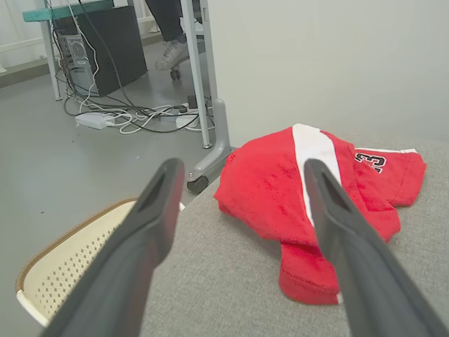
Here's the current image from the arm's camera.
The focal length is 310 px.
Query: Would it be wrong to say the computer tower is in the right half of the picture?
Result: yes
Query: In a list sorted by decreasing x-coordinate, would an object exactly at the image centre come before or after the computer tower?
Result: before
